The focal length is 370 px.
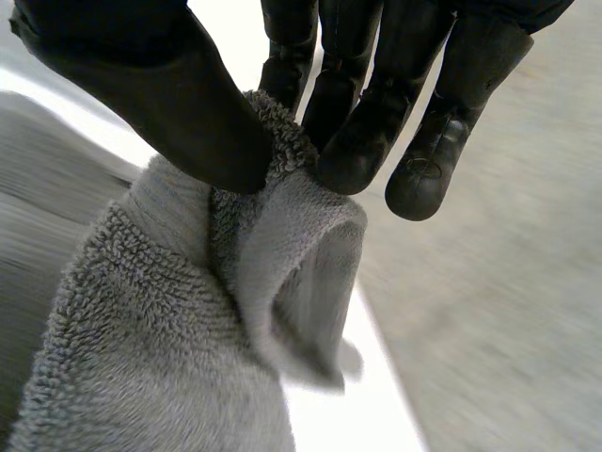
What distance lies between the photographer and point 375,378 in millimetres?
513

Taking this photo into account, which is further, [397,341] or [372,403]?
[397,341]

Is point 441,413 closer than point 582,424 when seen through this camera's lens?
No

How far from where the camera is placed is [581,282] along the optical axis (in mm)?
483

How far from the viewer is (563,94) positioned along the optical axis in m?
0.545

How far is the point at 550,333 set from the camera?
19.21 inches

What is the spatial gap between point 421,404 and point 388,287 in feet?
0.597

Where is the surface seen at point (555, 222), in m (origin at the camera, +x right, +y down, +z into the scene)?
(0.361, 0.000, 0.514)

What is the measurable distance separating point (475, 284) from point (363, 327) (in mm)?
179

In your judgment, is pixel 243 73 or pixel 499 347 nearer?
pixel 499 347

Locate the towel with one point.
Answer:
(188, 339)

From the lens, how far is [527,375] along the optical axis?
1.613ft

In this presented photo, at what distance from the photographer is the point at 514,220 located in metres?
0.544

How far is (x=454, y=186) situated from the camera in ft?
1.981

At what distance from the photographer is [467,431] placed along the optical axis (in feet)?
1.685

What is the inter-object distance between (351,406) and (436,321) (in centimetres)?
22.2

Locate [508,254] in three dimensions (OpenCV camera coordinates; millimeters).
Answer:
(308, 46, 538)

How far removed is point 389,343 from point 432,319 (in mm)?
79
